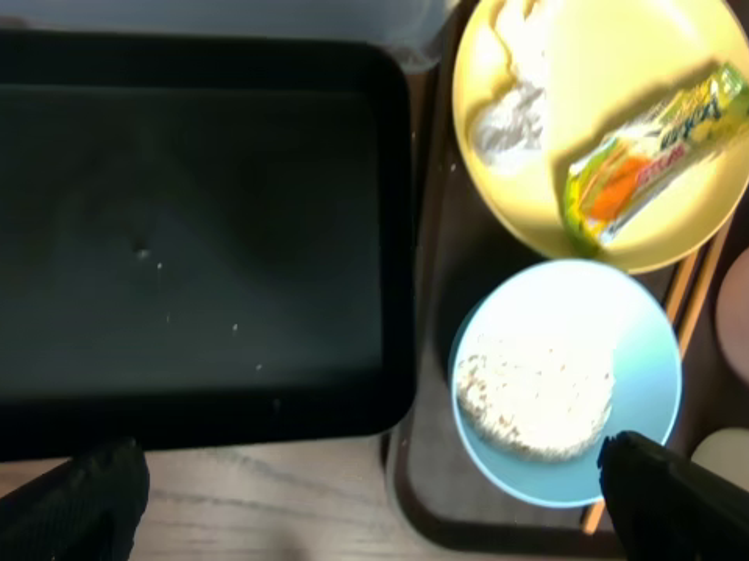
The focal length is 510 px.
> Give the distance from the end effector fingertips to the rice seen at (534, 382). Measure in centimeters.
21.8 cm
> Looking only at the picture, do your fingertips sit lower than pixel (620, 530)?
no
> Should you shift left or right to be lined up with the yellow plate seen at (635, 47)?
right
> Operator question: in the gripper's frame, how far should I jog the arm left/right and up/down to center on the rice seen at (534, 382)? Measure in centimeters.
right: 9.4 cm and down: 10.7 cm
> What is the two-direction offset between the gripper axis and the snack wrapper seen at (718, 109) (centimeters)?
right: 20.1 cm and up: 3.4 cm
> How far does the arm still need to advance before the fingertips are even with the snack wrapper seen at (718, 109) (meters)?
0.233 m
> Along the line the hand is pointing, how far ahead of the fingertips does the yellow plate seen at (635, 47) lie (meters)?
0.257 m
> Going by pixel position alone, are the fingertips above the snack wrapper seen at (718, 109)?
no
